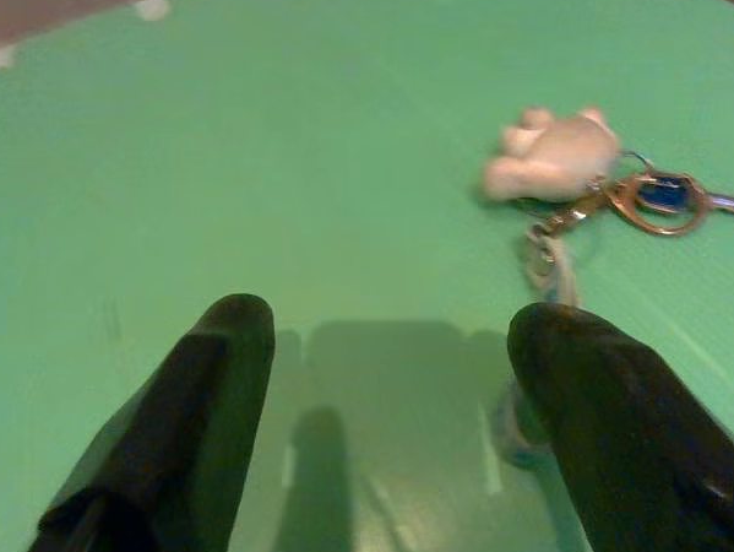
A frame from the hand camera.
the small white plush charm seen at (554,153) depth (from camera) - 14.9 cm
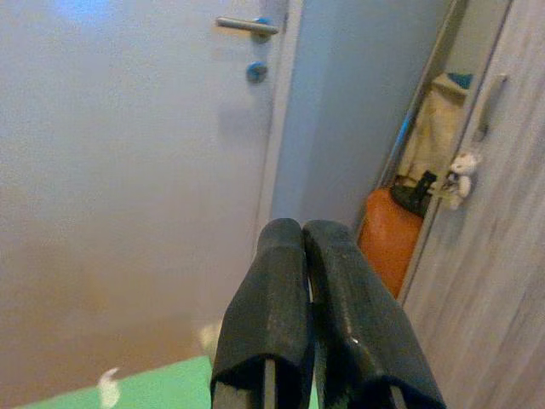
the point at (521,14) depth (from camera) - 59.9 cm
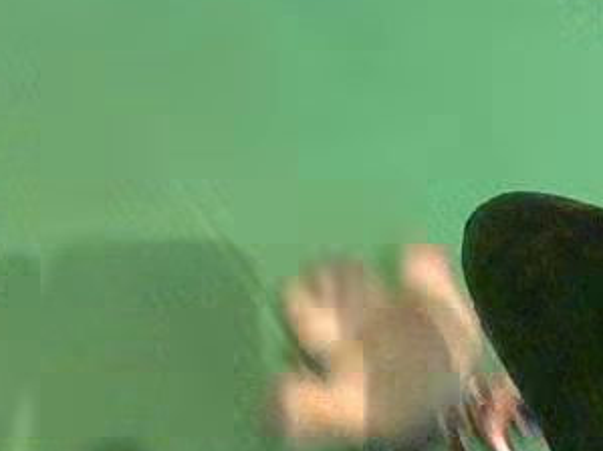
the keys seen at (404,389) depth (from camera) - 15.9 cm
